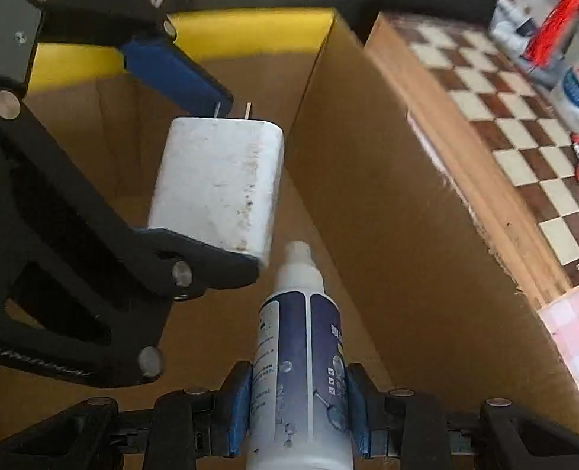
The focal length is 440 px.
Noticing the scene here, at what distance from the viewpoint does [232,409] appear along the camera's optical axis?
98 mm

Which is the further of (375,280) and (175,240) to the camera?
(375,280)

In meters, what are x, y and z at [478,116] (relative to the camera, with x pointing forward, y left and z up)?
(0.304, -0.142, 0.091)

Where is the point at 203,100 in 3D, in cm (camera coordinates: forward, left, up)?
(16.4, 3.3, 5.2)

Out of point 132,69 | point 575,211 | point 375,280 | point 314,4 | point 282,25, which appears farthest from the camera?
point 314,4

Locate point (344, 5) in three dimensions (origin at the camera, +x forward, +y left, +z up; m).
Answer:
(0.397, -0.054, 0.230)

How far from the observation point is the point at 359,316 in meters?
0.234

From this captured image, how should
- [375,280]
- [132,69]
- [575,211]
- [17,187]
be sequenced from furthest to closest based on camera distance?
[575,211] → [375,280] → [132,69] → [17,187]

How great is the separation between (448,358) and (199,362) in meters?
0.123

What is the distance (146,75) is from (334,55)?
3.92 inches

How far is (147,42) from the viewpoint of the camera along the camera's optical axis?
5.31 inches

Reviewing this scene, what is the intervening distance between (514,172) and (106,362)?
28.5 cm

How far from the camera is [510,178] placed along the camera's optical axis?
27.5 centimetres

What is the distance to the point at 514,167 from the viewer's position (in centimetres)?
28.4

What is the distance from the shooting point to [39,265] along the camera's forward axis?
76 mm

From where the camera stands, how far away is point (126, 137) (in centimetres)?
21.4

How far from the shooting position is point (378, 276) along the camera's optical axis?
21.0 centimetres

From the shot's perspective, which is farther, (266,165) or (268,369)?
(266,165)

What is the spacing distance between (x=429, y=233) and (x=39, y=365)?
146 mm

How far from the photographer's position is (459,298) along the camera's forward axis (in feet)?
0.526

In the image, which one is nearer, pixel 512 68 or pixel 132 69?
pixel 132 69

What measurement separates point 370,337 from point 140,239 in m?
0.157

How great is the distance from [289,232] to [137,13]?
16.1cm
